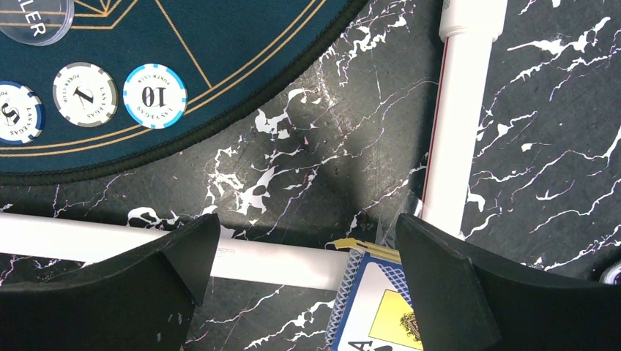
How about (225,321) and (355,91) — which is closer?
(355,91)

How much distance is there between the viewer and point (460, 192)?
192 mm

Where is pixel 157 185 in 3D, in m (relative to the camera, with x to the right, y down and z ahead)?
(-0.105, 0.005, 0.217)

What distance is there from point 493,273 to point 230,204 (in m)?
0.175

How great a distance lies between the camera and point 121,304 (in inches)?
2.82

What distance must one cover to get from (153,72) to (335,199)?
5.61 inches

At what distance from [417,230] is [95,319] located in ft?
0.336

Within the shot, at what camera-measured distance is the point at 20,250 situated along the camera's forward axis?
0.197 meters

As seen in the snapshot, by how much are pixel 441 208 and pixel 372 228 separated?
5.0cm

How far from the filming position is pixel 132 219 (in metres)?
0.221

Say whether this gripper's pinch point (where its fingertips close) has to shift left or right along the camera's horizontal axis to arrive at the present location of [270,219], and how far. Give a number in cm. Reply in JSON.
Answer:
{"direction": "left", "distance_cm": 2.6}

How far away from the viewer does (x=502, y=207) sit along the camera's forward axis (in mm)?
219

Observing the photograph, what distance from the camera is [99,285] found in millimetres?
67

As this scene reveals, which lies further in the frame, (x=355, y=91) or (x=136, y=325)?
(x=355, y=91)

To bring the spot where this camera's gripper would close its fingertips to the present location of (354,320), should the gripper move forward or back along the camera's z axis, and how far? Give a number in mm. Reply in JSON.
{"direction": "forward", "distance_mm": 27}

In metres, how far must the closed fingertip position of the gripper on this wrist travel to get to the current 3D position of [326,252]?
0.066

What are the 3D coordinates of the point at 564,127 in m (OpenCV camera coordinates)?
(0.169, -0.034, 0.210)

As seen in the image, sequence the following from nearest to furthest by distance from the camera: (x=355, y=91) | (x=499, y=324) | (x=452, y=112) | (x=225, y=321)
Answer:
(x=499, y=324), (x=452, y=112), (x=355, y=91), (x=225, y=321)

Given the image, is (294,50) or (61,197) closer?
(294,50)

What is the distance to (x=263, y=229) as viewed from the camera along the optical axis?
0.729ft

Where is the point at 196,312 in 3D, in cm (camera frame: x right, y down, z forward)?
(-8.4, 9.9, 23.3)

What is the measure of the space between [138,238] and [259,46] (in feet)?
0.470

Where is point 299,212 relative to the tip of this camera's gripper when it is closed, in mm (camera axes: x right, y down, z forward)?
(-6, 4, 71)

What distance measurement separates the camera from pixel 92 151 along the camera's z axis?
0.208 metres

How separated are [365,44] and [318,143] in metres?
0.069

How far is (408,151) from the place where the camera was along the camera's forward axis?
0.698 ft

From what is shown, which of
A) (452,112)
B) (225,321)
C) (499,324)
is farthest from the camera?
(225,321)
